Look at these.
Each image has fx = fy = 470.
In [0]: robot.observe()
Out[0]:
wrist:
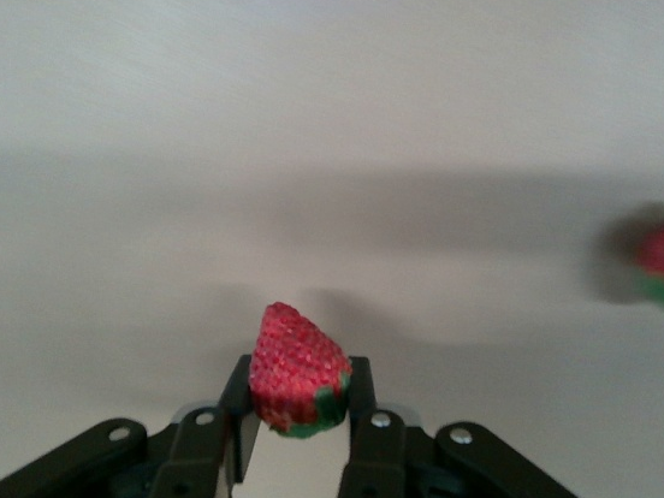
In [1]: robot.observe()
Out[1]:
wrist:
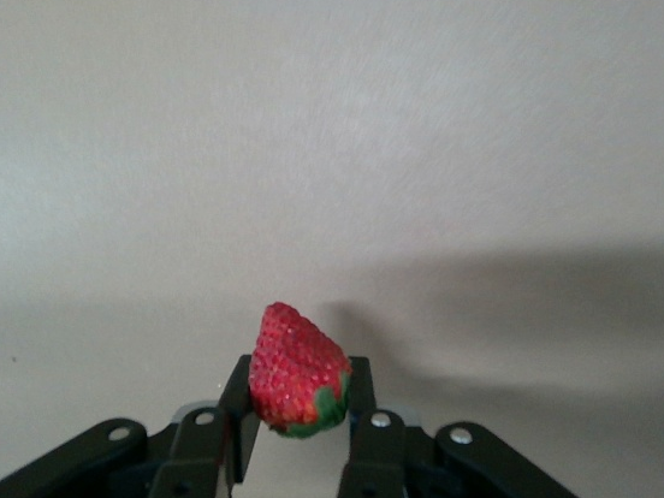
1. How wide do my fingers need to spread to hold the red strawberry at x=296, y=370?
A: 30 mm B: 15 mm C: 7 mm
A
